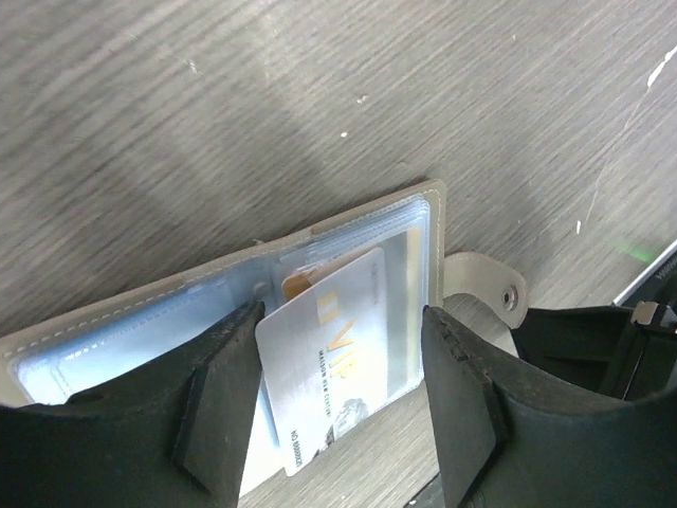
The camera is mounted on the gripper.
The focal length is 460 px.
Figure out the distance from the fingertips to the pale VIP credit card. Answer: 2.3 cm
